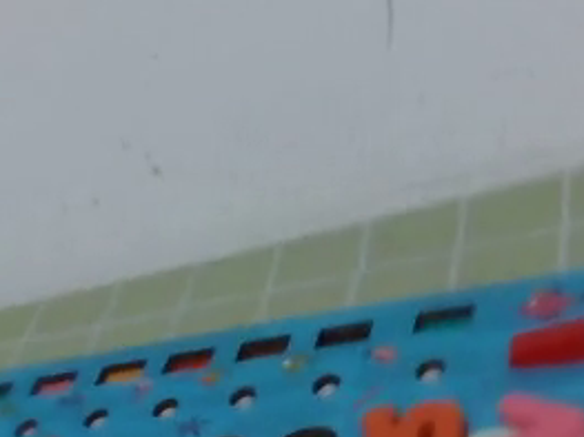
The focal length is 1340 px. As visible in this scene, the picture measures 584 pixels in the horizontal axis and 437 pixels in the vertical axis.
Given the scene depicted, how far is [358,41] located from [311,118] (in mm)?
49

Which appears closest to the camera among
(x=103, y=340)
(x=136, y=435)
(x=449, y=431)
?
(x=449, y=431)

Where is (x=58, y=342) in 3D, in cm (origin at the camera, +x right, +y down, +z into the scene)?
(-12.1, 6.5, 68.9)

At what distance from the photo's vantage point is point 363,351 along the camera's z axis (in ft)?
1.870

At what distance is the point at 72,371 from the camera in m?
0.653

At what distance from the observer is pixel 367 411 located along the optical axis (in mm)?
531

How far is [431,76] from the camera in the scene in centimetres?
64.2

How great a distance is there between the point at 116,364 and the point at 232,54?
16.2 centimetres

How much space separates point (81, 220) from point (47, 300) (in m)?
0.049

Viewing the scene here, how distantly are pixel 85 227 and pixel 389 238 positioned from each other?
0.178 meters

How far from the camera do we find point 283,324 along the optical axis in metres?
0.612

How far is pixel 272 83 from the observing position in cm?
65.9

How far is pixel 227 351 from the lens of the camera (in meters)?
0.612

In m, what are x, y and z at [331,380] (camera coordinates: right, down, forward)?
(0.017, 0.069, 0.567)

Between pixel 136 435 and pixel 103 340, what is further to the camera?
pixel 103 340

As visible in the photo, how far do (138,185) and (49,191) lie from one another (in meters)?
0.052

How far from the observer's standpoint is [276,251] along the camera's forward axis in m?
0.682

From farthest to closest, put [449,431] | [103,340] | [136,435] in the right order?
[103,340] → [136,435] → [449,431]

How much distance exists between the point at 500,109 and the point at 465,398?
177mm

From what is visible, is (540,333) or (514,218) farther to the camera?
(514,218)

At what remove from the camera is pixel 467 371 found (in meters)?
0.533

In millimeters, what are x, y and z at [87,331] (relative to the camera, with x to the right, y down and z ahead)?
(-106, 59, 689)
